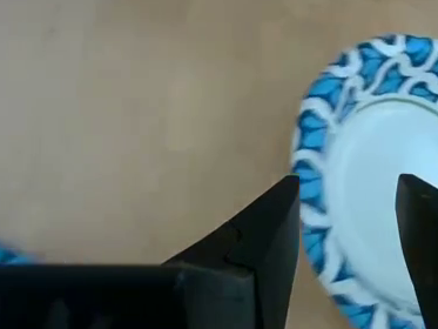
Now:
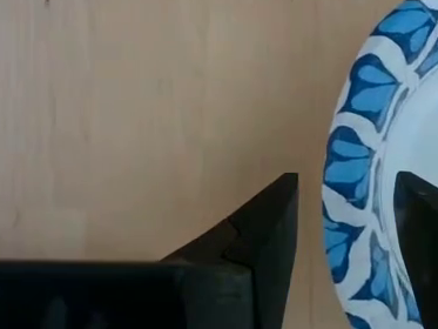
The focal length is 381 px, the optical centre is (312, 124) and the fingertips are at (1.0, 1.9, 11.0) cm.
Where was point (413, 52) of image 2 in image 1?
[332, 106]
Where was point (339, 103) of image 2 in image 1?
[294, 144]
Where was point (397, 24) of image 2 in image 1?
[321, 88]
